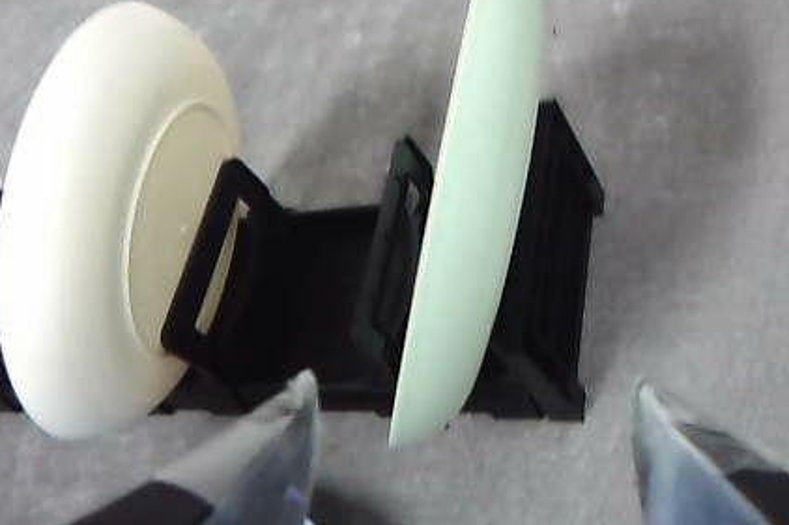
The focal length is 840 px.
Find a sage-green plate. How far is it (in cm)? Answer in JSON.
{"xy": [473, 187], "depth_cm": 23.9}
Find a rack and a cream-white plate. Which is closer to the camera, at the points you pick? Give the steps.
Rack: at (301, 297), depth ≈ 45.5 cm
Cream-white plate: at (107, 213), depth ≈ 31.6 cm
Comparison: 31.6 < 45.5
Closer to the camera: cream-white plate
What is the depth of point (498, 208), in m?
0.247
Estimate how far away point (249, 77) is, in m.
0.581
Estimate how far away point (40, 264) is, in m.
0.296
